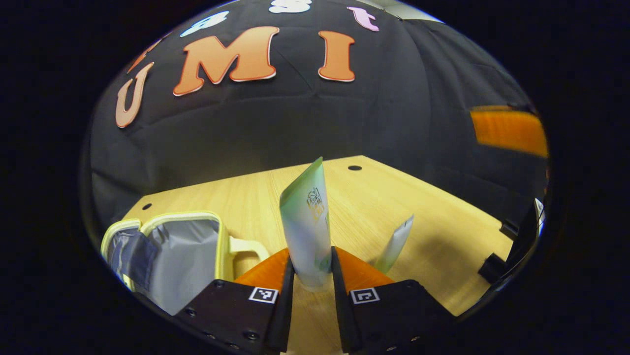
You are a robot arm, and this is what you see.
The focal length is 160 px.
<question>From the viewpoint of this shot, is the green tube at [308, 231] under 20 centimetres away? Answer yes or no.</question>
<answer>yes</answer>
